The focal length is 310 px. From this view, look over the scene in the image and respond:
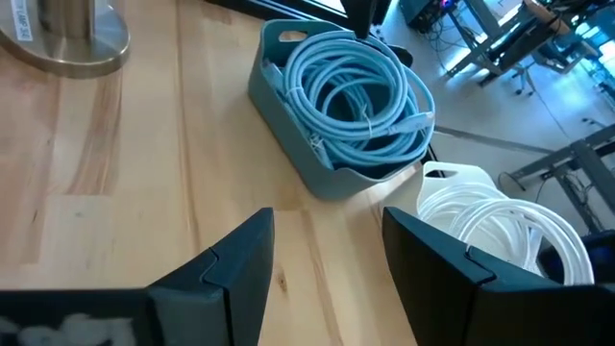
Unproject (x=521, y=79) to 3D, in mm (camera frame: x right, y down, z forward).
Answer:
(2875, -1235, 4129)

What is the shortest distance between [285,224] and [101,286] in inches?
6.23

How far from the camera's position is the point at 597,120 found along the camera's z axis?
4934mm

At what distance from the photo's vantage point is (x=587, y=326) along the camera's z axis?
1.64 inches

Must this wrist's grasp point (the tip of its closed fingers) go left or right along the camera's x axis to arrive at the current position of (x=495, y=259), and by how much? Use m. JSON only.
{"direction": "right", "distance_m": 0.034}

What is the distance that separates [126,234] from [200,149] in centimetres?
10.3

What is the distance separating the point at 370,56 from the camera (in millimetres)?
358

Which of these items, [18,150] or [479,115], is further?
[479,115]

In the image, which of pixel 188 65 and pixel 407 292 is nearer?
pixel 407 292

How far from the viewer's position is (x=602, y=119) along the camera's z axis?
4750mm

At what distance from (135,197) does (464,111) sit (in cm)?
318.8

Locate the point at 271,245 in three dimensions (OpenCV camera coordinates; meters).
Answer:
(-0.010, 0.022, 0.095)

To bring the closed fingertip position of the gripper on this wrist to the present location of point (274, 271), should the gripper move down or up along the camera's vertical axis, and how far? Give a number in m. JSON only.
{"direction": "down", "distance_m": 0.071}

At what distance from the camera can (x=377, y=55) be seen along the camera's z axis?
0.356m

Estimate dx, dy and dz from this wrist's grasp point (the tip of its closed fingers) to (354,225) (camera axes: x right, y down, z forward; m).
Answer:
(0.045, 0.042, 0.248)

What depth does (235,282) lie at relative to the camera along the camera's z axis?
6.3 centimetres

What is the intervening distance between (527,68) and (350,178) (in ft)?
15.911

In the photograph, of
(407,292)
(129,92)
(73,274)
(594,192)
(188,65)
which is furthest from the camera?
(594,192)

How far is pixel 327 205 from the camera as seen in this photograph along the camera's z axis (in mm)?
351

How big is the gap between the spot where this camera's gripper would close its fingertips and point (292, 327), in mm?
195

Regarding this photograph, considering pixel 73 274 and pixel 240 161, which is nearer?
pixel 73 274

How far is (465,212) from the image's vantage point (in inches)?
13.98

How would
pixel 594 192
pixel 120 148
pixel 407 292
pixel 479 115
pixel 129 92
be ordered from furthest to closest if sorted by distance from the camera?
pixel 479 115 → pixel 594 192 → pixel 129 92 → pixel 120 148 → pixel 407 292

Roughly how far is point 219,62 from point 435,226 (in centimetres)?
32.7

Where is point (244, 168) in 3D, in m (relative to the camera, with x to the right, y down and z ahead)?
(-0.061, -0.004, 0.319)

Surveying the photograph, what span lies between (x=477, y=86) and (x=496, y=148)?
898 millimetres

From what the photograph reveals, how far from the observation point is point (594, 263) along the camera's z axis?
2.062 metres
